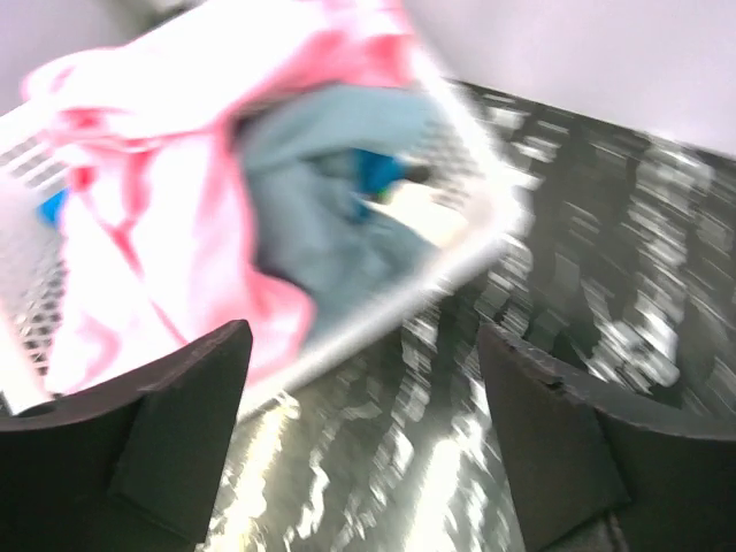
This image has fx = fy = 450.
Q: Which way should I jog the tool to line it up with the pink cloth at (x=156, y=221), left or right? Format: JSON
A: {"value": "left"}
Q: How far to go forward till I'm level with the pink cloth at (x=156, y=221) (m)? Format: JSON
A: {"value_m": 0.083}
